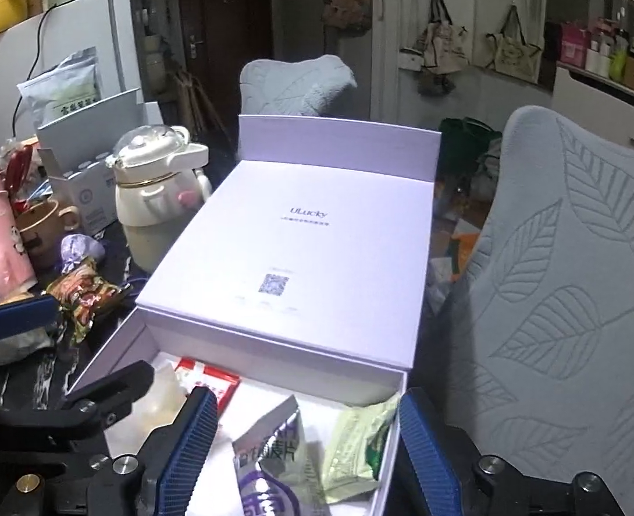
**Who's closer to the camera, the pale green packet or point (x=323, y=83)?**
the pale green packet

